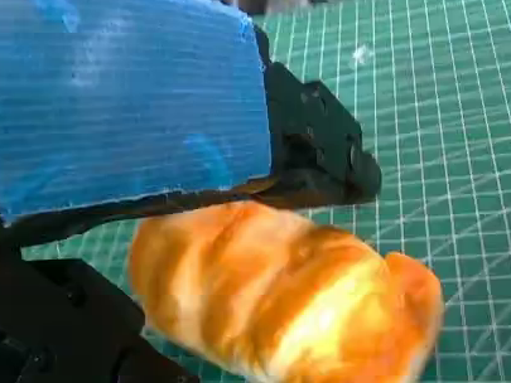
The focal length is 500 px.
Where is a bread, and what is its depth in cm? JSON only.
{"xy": [275, 295], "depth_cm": 14.1}
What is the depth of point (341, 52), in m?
0.267
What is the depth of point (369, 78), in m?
0.249
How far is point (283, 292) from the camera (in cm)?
14.0
